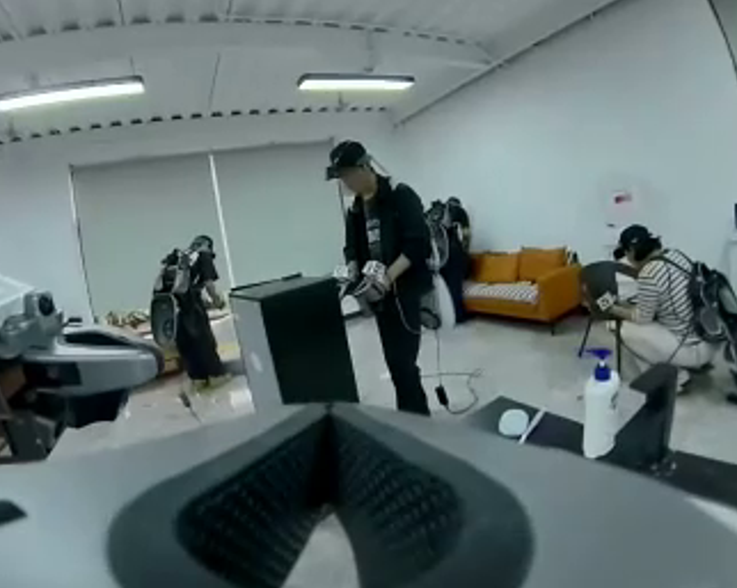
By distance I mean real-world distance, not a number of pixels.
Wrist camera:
A straight line from the spot at column 294, row 10 to the spot at column 422, row 78 would be 2.2 meters long.
From the viewpoint of this photo, the spot at column 468, row 17 is 2.3 meters away.
The distance between the lens and the spot at column 589, row 422 is 0.6 meters.
